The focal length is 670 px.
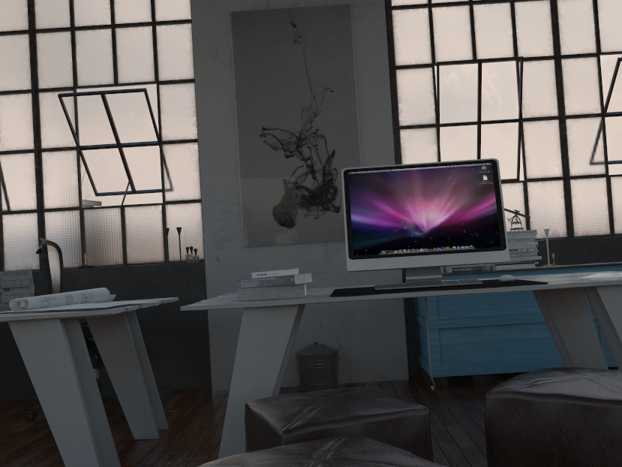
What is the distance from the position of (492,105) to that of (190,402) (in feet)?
9.77

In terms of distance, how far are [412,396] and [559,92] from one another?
2.53 m

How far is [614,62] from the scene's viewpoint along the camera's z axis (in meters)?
32.3

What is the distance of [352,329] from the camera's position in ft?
15.0

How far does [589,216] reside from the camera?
4.85 m

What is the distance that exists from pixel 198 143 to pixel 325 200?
1095mm

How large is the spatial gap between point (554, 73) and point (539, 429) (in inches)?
146

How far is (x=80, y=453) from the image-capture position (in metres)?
2.59

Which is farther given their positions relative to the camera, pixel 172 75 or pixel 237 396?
pixel 172 75

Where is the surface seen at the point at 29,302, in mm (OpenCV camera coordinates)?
(-1214, 297, 2896)

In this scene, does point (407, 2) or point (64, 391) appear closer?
point (64, 391)

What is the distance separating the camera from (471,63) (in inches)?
188

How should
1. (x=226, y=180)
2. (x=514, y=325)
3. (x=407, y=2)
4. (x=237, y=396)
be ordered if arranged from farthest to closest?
(x=407, y=2) → (x=226, y=180) → (x=514, y=325) → (x=237, y=396)

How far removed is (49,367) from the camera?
8.61 feet

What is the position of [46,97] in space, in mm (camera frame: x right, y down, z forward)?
(-1983, -1019, 5045)

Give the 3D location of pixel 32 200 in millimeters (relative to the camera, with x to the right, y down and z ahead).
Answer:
(-2074, -248, 5012)

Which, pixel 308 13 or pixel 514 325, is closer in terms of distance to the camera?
pixel 514 325

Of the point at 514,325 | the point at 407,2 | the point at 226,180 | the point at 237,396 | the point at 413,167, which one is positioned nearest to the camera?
the point at 237,396

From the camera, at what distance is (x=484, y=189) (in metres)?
2.97

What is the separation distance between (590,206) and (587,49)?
116 cm

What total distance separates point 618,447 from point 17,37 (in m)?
4.95

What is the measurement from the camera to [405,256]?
9.61 feet

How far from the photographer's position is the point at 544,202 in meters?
4.87
